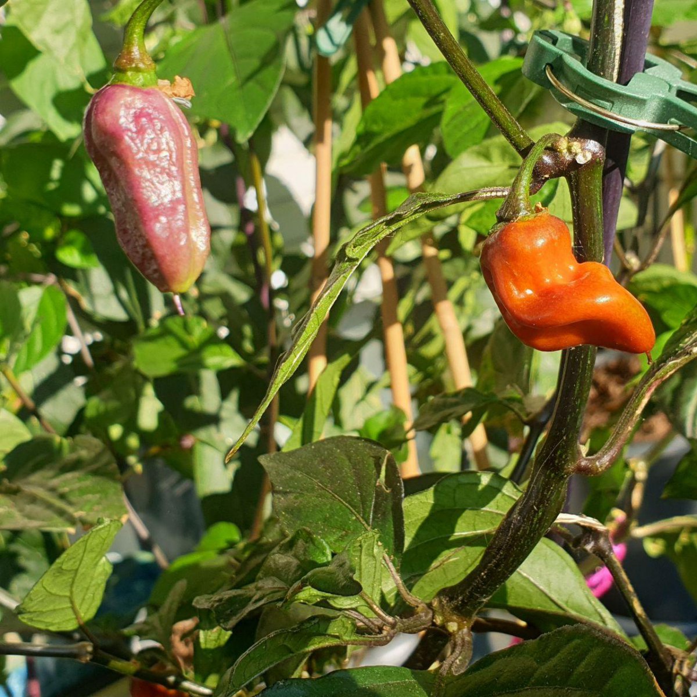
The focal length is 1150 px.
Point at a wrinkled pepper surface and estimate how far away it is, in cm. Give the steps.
Pixel: (150, 182)
Edges: (117, 83), (184, 290)
Size in the image = √((184 − 117)² + (290 − 83)²) = 218 px
Physical size ≈ 5.6 cm
Depth = focal length × physical size / size in the image = 1150 × 5.6 / 218 = 29.5 cm
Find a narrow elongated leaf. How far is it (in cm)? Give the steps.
Pixel: (338, 283)
Edges: (227, 459), (421, 194)
Size in the image = √((421 − 227)² + (459 − 194)²) = 328 px
Physical size ≈ 6.9 cm
Depth = focal length × physical size / size in the image = 1150 × 6.9 / 328 = 24.2 cm
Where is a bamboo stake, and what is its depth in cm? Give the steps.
Pixel: (384, 261)
Edges: (360, 13), (409, 473)
Size in the image = √((409 − 360)² + (473 − 13)²) = 463 px
Physical size ≈ 18.7 cm
Depth = focal length × physical size / size in the image = 1150 × 18.7 / 463 = 46.4 cm
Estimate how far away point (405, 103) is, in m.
0.430
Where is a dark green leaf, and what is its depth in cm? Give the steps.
Pixel: (466, 539)
Edges: (405, 503), (620, 631)
Size in the image = √((620 − 405)² + (631 − 503)²) = 250 px
Physical size ≈ 7.6 cm
Depth = focal length × physical size / size in the image = 1150 × 7.6 / 250 = 35.0 cm
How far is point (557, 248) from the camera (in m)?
0.251
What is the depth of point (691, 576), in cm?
50.9
